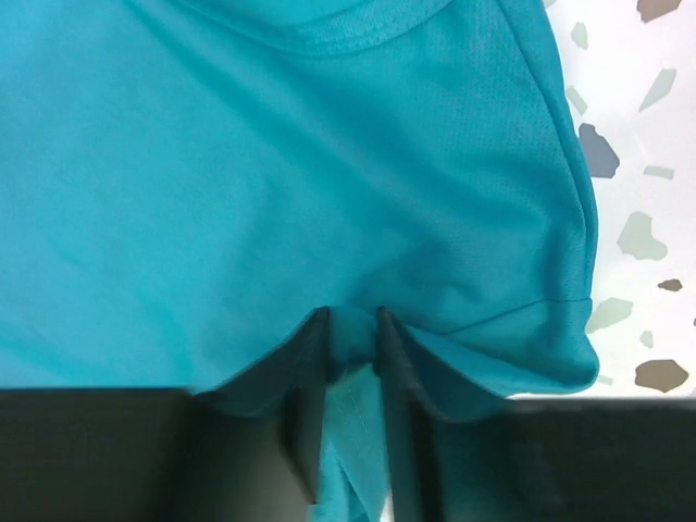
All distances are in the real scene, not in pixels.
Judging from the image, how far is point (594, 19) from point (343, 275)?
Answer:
About 12.2 cm.
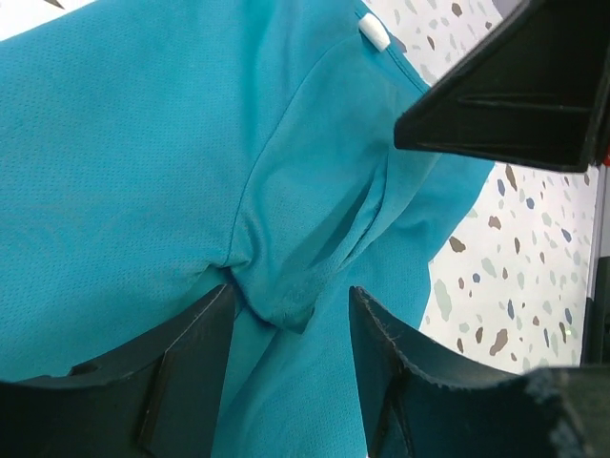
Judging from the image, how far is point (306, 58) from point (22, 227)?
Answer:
About 15.8 cm.
